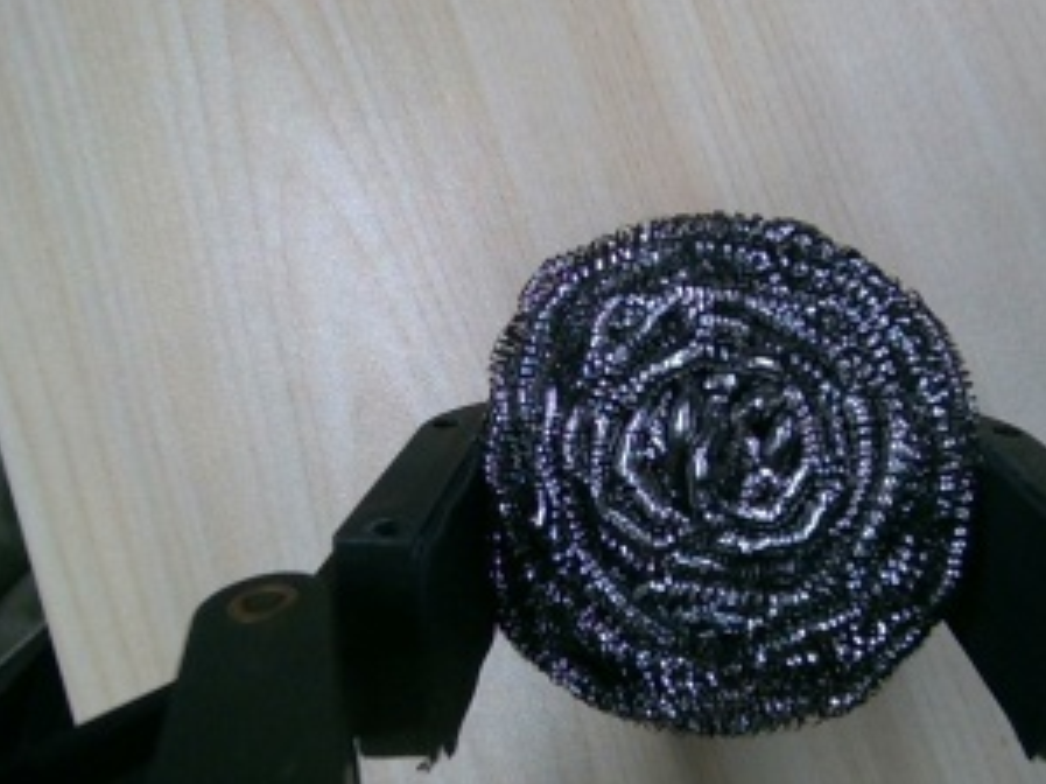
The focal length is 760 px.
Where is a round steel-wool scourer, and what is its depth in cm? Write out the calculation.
Location: (729, 435)
Edge pixels: (731, 218), (731, 733)
Apparent span = 733 - 218 = 515 px
Real span ≈ 4.9 cm
Distance = focal length * real span / apparent span = 760 * 4.9 / 515 = 7.2 cm
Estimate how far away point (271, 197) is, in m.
0.14
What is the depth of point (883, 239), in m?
0.13
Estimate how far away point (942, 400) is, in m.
0.07
